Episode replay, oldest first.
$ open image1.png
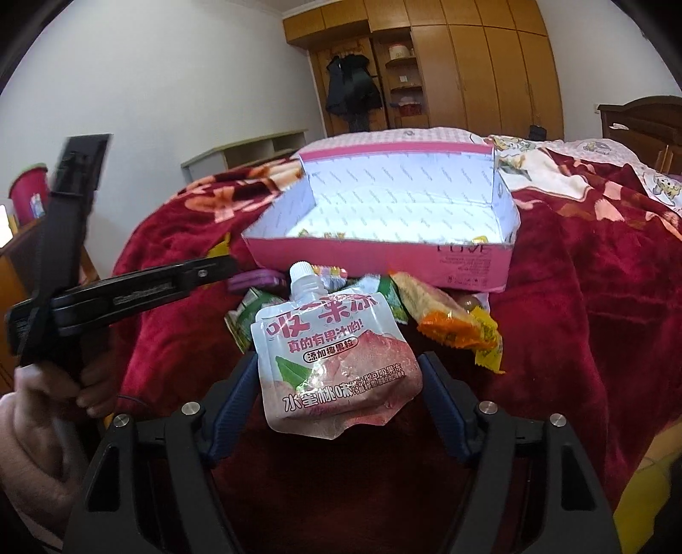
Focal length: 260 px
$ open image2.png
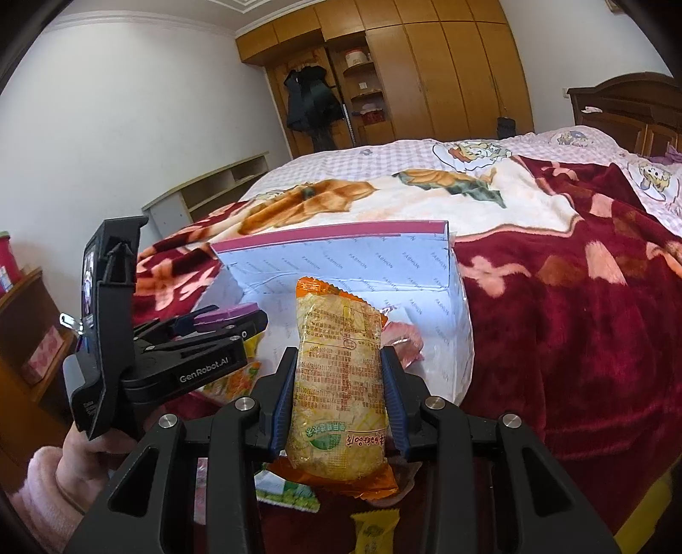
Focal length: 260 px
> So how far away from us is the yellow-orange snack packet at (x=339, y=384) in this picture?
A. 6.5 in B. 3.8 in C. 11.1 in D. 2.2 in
B
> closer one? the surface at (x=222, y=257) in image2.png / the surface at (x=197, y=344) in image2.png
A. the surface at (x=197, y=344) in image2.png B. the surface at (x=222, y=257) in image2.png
A
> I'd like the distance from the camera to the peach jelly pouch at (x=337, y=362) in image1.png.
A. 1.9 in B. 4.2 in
B
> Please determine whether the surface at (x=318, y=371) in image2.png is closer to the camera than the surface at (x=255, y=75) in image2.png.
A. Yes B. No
A
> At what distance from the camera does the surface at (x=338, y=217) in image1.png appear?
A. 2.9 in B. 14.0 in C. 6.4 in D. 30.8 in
B
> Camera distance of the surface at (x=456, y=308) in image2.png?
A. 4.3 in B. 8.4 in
B
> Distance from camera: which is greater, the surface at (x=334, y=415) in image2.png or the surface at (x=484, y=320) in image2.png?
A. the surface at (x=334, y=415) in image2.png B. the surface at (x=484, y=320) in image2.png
B
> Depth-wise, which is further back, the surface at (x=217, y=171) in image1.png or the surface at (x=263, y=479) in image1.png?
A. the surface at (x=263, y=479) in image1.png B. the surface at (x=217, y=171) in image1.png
B
